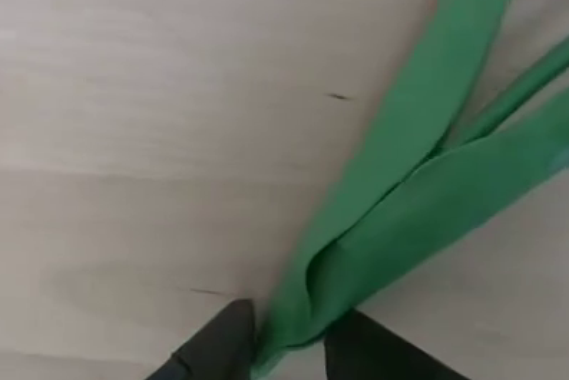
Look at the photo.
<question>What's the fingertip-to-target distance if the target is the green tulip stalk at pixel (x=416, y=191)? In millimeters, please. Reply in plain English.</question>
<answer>roughly 40 mm</answer>
